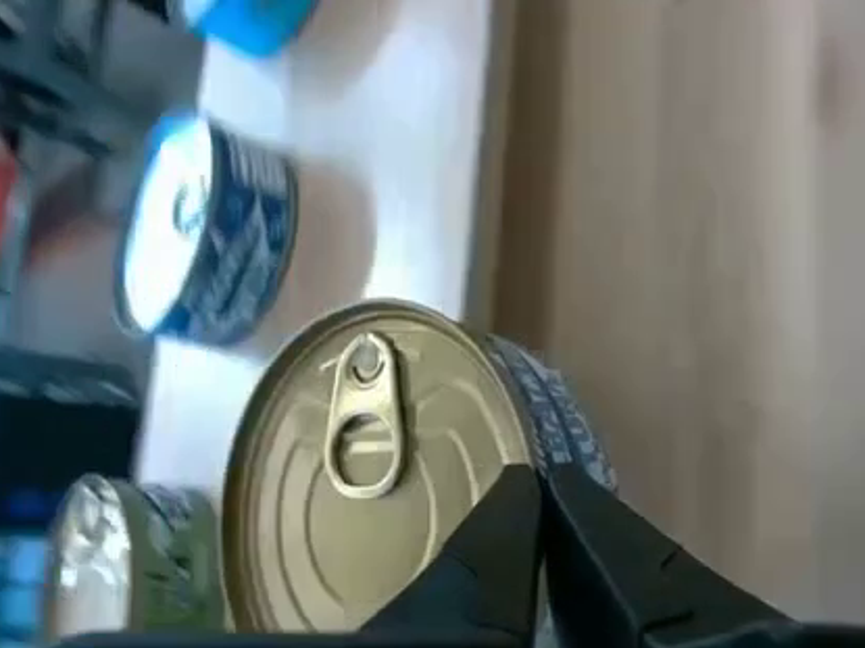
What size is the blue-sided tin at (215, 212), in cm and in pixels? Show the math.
Actual size ≈ 7.3 cm
Opposite edges: (182, 336), (237, 135)
Size in the image = √((237 − 182)² + (336 − 135)²) = 208 px
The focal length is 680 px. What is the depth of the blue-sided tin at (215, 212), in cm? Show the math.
Distance = focal length × actual size / size in the image = 680 × 7.3 / 208 = 23.9 cm
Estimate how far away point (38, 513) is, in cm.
234.7
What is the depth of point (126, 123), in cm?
326.0
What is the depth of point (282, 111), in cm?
26.9
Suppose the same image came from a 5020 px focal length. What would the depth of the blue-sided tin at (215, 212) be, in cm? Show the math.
Distance = focal length × actual size / size in the image = 5020 × 7.3 / 208 = 176.2 cm
